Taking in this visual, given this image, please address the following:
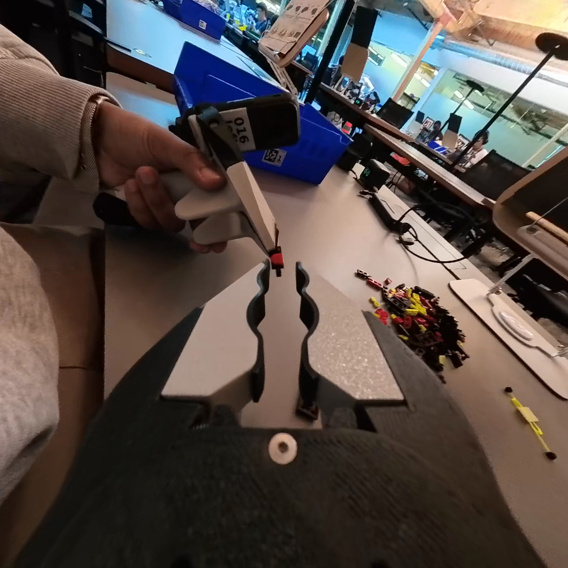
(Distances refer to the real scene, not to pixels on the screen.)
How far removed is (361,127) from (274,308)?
101.69 inches

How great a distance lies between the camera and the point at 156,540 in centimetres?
3.9

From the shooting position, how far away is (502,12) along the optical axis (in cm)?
445.5

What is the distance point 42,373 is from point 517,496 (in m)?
0.350

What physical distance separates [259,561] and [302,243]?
0.316 meters

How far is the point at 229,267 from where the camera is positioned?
24.2cm

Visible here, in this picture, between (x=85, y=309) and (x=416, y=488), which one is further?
(x=85, y=309)

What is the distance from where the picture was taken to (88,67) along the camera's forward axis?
0.558m

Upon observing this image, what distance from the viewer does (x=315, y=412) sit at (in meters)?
0.173

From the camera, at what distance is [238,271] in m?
0.244

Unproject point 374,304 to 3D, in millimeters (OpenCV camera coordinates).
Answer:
(115, 26, 302)

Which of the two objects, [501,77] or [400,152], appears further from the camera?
[501,77]

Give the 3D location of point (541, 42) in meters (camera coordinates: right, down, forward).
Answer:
(2.488, -2.330, 2.302)

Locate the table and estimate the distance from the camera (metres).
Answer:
(338, 234), 0.401 metres

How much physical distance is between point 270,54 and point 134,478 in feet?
4.467

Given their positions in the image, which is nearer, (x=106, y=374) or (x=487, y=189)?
(x=106, y=374)

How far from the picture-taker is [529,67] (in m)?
4.455

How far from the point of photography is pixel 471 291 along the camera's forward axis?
470 millimetres
